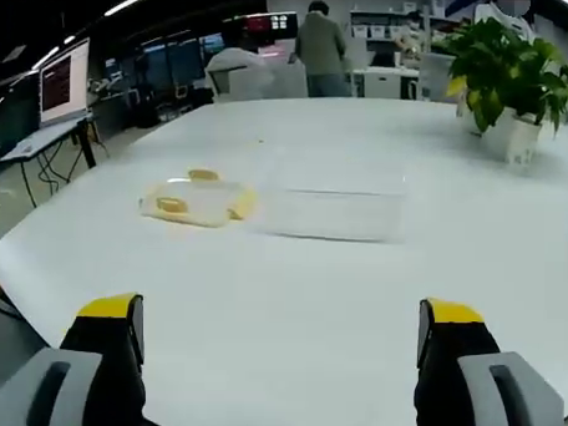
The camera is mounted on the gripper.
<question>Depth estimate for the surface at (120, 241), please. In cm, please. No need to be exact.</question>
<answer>Roughly 33cm from the viewpoint.</answer>
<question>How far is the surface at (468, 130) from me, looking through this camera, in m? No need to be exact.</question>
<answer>Around 0.62m.</answer>
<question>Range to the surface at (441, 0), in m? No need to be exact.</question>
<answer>The camera is 3.36m from the surface at (441, 0).</answer>
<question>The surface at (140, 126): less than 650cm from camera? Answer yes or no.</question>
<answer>Yes</answer>
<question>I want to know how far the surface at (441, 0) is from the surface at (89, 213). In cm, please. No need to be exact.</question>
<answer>It comes to 641cm.</answer>
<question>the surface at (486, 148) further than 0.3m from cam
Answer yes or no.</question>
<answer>Yes</answer>
